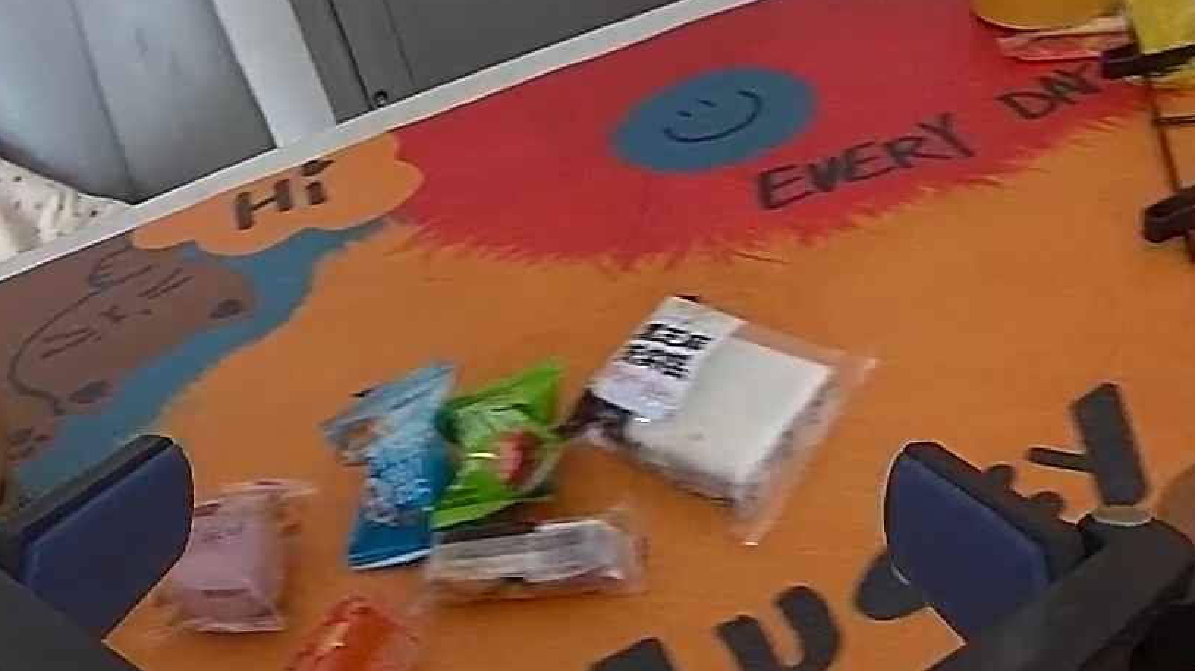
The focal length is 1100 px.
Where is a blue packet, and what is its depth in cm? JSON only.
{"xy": [390, 425], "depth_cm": 32.9}
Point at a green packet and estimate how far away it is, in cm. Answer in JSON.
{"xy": [503, 425], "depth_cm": 32.0}
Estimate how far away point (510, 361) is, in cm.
38.9
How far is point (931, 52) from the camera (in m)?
0.494
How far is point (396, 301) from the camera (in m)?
0.441
